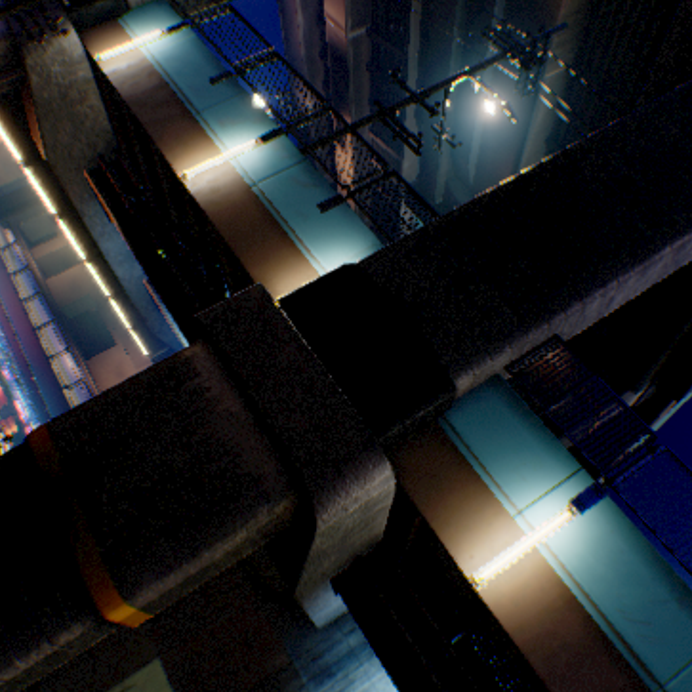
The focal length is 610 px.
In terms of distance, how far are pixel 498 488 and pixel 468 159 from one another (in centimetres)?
2314

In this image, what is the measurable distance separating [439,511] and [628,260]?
221 inches

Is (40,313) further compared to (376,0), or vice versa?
(40,313)

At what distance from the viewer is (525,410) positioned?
10.1 m

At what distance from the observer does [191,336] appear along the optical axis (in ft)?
36.3

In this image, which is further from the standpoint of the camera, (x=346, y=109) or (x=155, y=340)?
(x=346, y=109)

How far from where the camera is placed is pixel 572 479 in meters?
9.50

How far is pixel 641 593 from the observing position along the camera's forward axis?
862 centimetres

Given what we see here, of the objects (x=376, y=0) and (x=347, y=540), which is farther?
(x=376, y=0)

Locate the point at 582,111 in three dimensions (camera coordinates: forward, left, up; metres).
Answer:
(24.62, -9.50, 9.38)

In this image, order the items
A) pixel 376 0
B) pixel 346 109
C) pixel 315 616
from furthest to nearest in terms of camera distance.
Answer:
1. pixel 346 109
2. pixel 376 0
3. pixel 315 616

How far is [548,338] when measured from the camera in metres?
10.6

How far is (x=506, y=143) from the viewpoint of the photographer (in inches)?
1069

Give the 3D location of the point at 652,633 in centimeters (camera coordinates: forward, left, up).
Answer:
(835, -423, -397)

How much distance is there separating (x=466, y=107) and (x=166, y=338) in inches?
661

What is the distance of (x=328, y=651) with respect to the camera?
53.7 ft

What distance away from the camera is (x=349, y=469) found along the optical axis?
29.4 feet

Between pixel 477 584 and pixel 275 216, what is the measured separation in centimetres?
797

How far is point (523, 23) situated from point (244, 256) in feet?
56.1

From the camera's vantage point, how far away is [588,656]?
8.28 m

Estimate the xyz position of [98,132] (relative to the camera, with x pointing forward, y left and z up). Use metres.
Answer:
(17.76, 7.17, 6.17)

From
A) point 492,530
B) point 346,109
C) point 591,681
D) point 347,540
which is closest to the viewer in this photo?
point 591,681

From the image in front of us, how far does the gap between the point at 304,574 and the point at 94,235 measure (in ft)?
47.5
